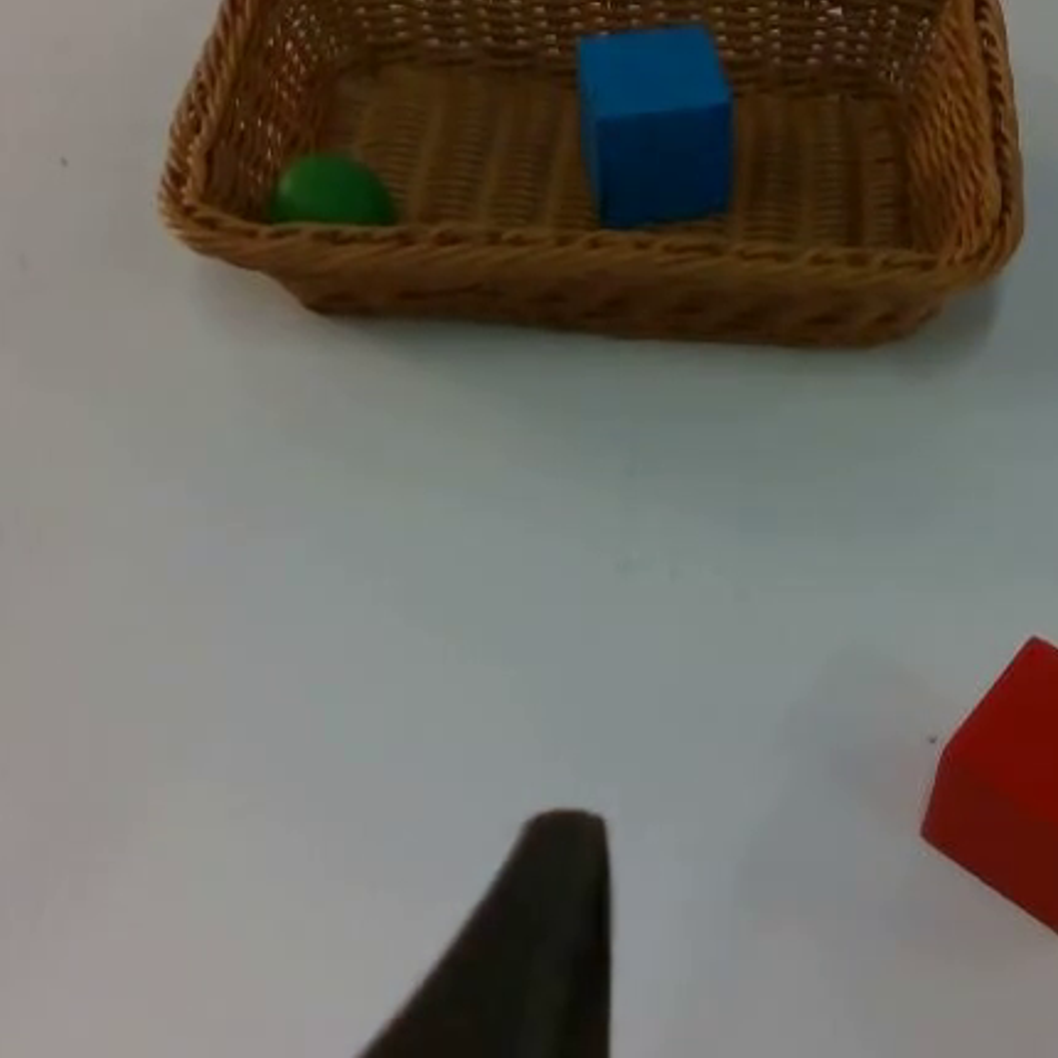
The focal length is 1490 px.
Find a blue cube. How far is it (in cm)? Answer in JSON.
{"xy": [658, 124], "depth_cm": 52.7}
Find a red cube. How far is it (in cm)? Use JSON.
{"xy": [1056, 781], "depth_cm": 37.3}
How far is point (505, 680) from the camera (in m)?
0.456
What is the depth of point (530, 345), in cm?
54.8
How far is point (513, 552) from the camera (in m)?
0.487
